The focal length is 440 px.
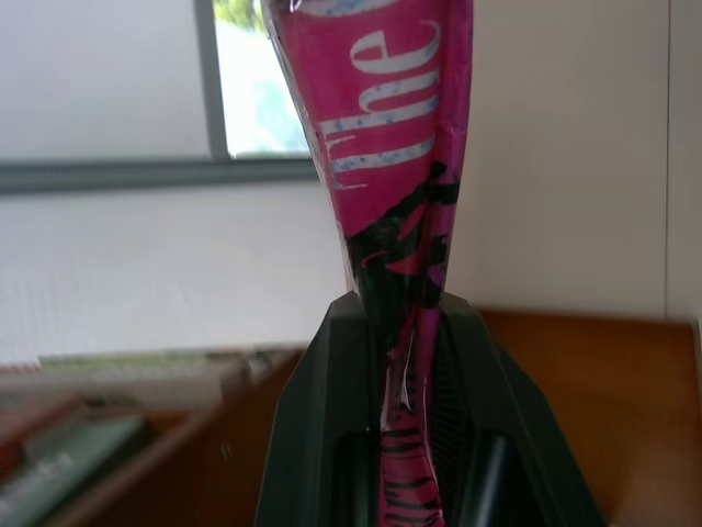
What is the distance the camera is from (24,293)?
0.647 meters

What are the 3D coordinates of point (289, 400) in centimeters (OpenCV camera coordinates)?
(-0.9, 2.0, 6.5)

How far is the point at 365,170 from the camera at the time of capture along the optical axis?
65 millimetres

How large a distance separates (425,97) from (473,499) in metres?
0.060

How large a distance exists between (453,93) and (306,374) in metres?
0.049

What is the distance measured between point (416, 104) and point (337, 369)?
4.1cm

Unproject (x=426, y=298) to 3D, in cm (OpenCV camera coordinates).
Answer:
(1.2, 0.5, 7.1)

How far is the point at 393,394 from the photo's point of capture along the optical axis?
3.08 inches

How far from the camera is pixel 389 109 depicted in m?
0.062

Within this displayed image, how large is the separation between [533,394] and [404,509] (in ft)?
0.142

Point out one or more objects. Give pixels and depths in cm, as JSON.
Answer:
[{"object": "book", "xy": [384, 165], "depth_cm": 6.5}]

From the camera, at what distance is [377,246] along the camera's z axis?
6.7 centimetres

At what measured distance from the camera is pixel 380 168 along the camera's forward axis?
0.065m

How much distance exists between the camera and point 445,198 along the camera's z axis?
6.8 centimetres

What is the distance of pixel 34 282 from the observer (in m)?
0.646
